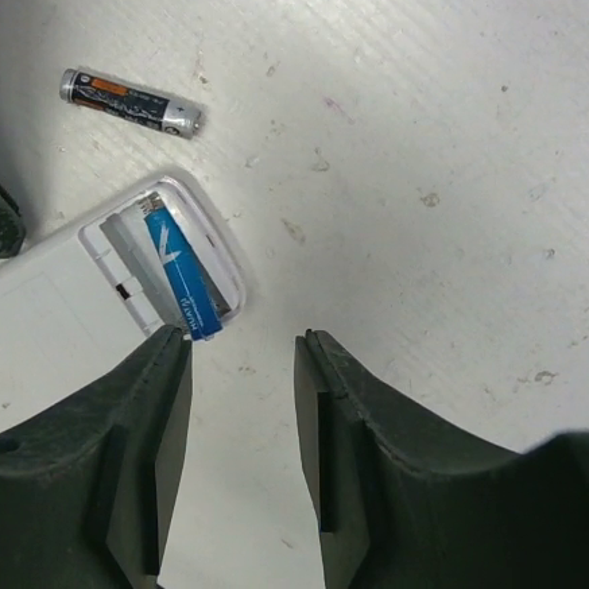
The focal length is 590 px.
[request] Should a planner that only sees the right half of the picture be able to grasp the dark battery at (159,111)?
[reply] no
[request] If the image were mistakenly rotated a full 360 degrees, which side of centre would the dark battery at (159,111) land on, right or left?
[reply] left
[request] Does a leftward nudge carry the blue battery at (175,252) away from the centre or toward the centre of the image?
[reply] away from the centre
